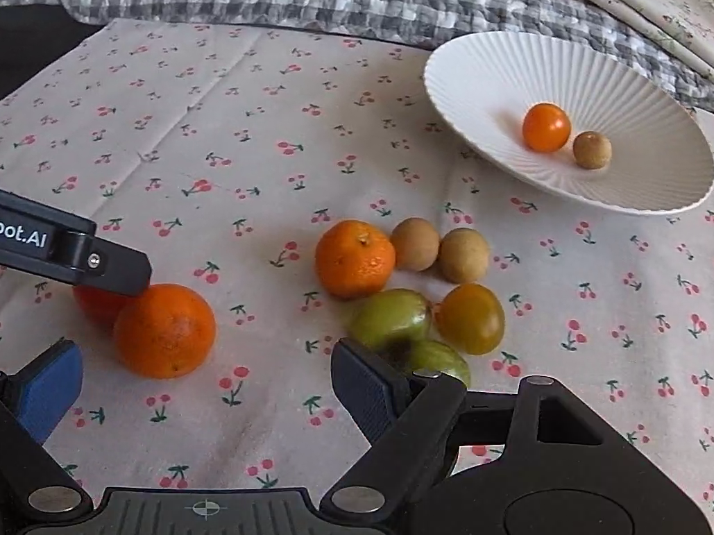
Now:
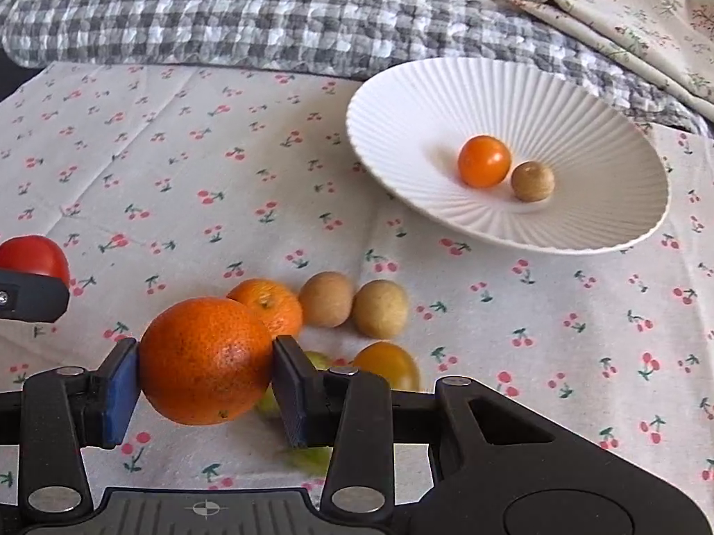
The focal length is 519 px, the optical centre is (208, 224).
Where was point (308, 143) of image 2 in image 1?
[380, 104]
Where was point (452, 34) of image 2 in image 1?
[511, 10]
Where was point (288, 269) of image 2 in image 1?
[373, 216]
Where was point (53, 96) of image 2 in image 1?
[119, 51]
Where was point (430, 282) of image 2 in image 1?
[503, 236]
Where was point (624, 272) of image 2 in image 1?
[673, 240]
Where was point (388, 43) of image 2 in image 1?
[452, 15]
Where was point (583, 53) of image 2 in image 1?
[633, 38]
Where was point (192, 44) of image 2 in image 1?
[260, 6]
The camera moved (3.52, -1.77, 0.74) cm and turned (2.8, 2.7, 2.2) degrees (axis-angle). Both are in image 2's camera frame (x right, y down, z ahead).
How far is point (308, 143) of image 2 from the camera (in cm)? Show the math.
Match in image 1: (380, 104)
Lens distortion: too large to triangulate
Depth ~ 36.1 cm
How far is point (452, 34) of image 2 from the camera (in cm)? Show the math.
Match in image 1: (511, 10)
Lens distortion: too large to triangulate
Depth ~ 39.1 cm
